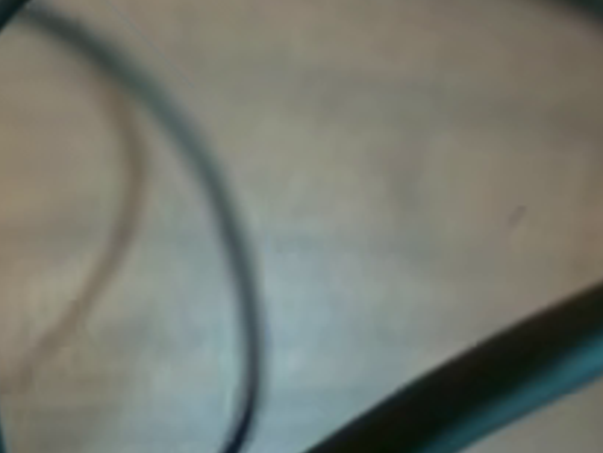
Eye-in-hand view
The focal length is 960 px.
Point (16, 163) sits 29 cm from the camera.
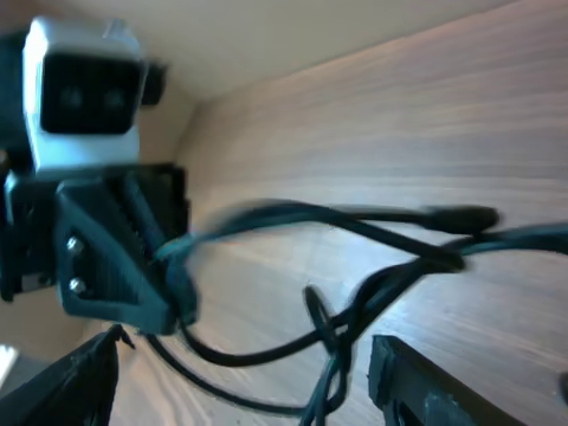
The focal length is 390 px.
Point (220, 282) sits 61 cm from the camera.
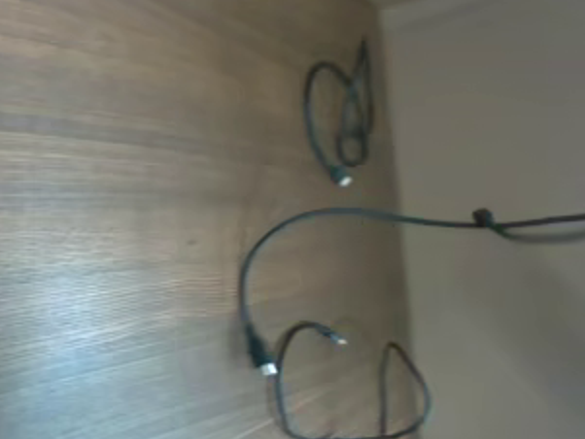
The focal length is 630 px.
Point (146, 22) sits 53 cm from the camera.
